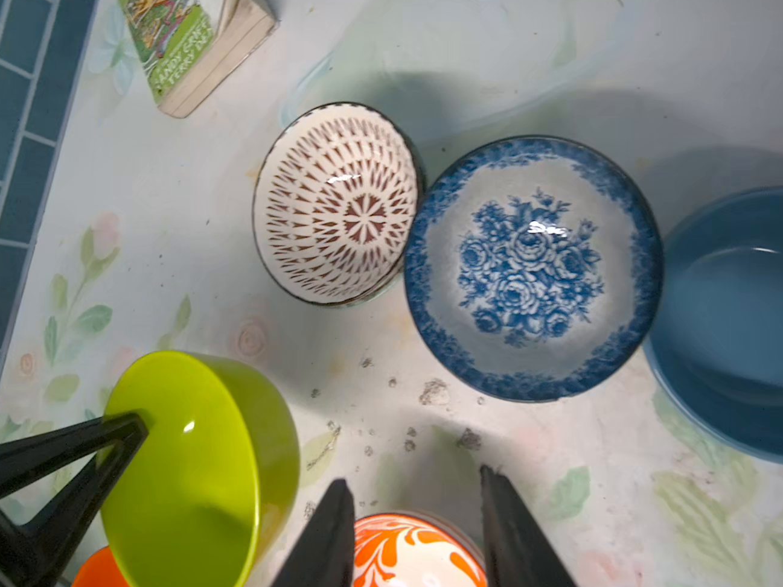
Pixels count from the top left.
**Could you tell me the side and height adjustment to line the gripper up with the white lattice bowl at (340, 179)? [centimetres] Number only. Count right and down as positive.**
-4.8, -0.6

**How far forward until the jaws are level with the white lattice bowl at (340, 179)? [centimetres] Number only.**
21.6

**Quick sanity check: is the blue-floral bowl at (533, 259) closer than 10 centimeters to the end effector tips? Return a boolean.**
false

